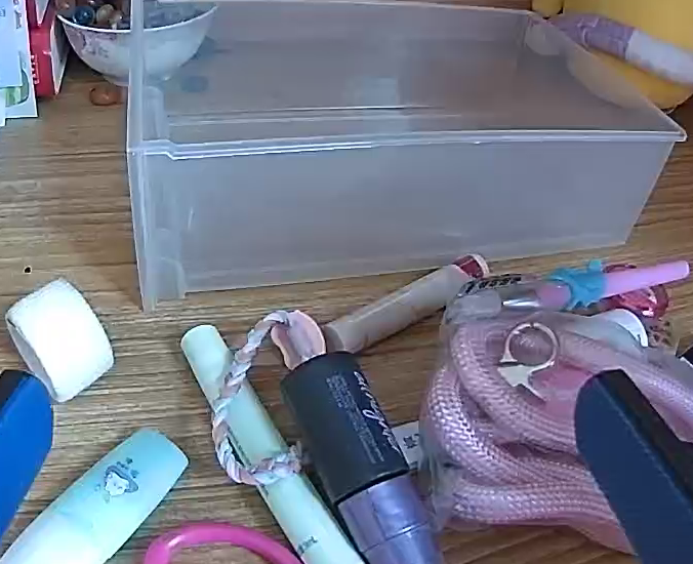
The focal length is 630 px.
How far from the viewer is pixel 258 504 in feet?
0.65

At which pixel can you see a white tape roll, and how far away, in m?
(60,337), 0.192 m

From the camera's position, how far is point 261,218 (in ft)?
0.78

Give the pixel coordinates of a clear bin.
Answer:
(397,151)

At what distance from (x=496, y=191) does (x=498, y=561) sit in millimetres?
151

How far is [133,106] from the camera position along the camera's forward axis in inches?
8.49

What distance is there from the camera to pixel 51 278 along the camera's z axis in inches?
9.99

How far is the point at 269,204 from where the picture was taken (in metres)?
0.23

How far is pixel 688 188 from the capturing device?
38.4 centimetres

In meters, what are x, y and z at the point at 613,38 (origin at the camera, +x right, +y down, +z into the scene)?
(0.185, -0.160, 0.381)

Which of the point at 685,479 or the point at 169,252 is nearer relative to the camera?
the point at 685,479

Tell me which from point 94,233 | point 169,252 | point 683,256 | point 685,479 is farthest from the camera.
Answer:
point 683,256

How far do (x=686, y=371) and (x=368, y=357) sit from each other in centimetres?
12.6

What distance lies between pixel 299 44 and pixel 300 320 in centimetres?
19.2

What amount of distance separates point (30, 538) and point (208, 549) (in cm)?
5.4

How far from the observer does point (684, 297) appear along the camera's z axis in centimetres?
30.0

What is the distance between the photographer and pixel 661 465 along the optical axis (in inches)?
3.17

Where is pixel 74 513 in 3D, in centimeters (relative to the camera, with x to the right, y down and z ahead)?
(-7.9, 7.1, 16.7)

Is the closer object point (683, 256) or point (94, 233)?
point (94, 233)
